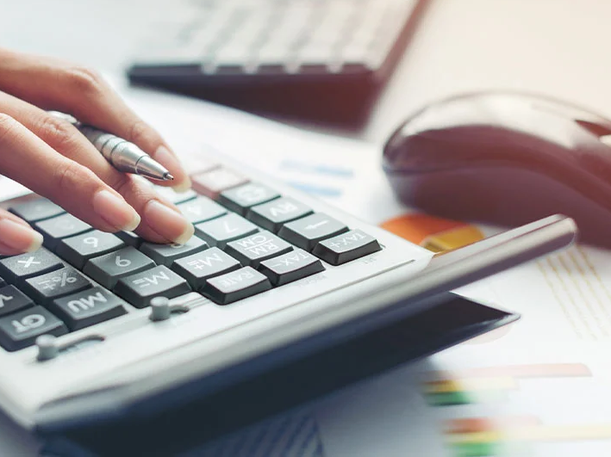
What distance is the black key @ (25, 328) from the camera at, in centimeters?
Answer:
I'd say 30.0 centimeters.
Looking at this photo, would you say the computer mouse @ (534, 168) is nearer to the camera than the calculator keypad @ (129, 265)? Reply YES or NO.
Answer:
NO.
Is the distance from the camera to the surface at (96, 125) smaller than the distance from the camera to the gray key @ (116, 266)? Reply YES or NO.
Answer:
NO.
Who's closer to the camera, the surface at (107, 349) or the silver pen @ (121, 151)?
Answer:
I'd say the surface at (107, 349).
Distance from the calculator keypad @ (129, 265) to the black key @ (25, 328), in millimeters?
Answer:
Somewhere around 39 millimeters.
